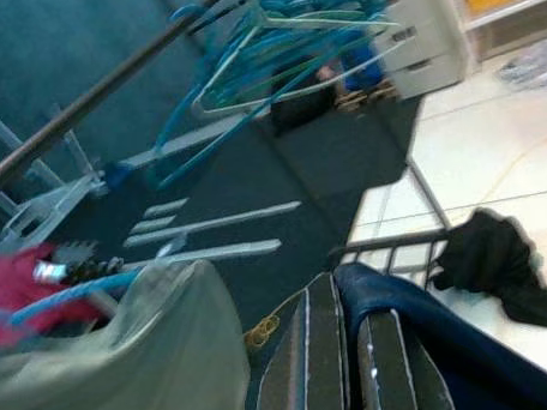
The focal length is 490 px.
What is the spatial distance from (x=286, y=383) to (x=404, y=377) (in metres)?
0.018

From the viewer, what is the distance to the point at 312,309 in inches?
3.34

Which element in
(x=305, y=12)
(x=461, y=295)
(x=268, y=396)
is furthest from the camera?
(x=461, y=295)

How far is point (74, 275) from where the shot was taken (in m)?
1.407

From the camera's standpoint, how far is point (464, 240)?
1110 mm

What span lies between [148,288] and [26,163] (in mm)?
159

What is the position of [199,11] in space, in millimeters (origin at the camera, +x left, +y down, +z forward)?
(97, -256, 635)

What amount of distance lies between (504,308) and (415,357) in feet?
3.664

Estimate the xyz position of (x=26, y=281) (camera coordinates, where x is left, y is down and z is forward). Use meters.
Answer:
(0.720, 0.222, 1.468)

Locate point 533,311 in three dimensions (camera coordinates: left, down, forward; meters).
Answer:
(-0.556, 0.227, 1.003)

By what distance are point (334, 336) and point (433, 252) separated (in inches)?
46.48

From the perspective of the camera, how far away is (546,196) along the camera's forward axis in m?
1.243

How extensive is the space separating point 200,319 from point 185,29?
38.3cm

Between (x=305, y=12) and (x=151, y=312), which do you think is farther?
(x=305, y=12)

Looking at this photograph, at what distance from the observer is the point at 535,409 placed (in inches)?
3.53

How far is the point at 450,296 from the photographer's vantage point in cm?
118.0

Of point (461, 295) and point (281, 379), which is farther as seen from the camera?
point (461, 295)

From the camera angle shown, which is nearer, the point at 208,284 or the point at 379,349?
the point at 379,349

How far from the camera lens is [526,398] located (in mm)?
88

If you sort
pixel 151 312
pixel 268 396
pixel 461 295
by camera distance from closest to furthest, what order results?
pixel 268 396
pixel 151 312
pixel 461 295

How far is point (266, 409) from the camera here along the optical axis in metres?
0.073

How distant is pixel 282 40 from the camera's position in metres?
0.727

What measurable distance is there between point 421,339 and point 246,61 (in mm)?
735
